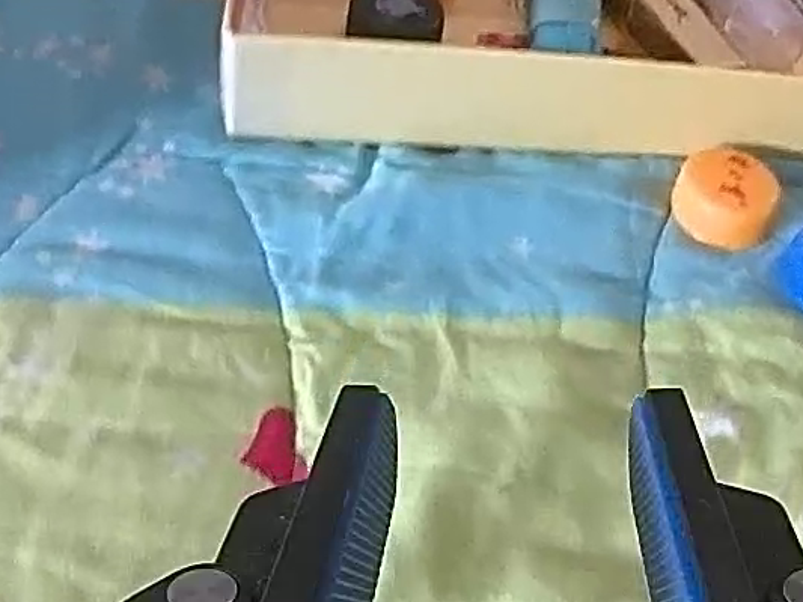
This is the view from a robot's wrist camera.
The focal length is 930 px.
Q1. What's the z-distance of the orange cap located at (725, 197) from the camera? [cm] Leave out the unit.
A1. 24.5

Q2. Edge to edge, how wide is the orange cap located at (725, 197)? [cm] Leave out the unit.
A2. 2.8

